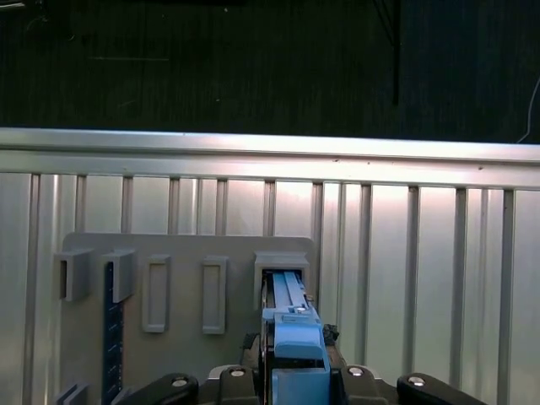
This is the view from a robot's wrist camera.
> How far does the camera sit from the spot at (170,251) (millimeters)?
About 268mm from the camera.
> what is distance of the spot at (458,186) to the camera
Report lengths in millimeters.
About 278mm from the camera.
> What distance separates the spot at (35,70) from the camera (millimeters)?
The camera is 1089mm from the spot at (35,70).
